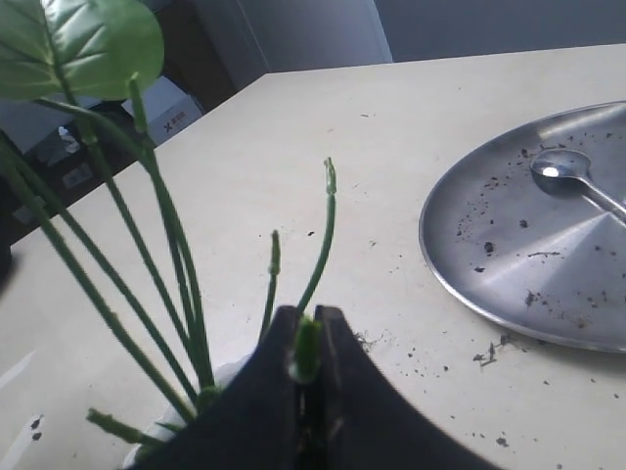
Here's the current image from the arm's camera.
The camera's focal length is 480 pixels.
Guess how far the surface at 612,310 is from the lens.
A. 270 mm B. 141 mm C. 38 mm D. 73 mm
-> A
How long would a straight line from the surface at 612,310 to the surface at 92,442 be?
A. 209 mm B. 360 mm
-> B
Quick one: the surface at 472,123 nearer the lens than the surface at 357,44?
A. Yes B. No
-> A
Relative to the camera, is the surface at 618,144 nearer than the surface at 459,351?
A. No B. Yes
-> A
what depth is the surface at 92,442 at
A. 359 mm B. 3302 mm C. 753 mm D. 1576 mm
-> A
Compute the depth of the surface at 55,437 in camera coordinates.
A. 725 mm B. 381 mm
-> B
How distant is the surface at 55,437 from the surface at 357,44?
A. 1170 mm B. 248 mm C. 2543 mm D. 538 mm
-> A
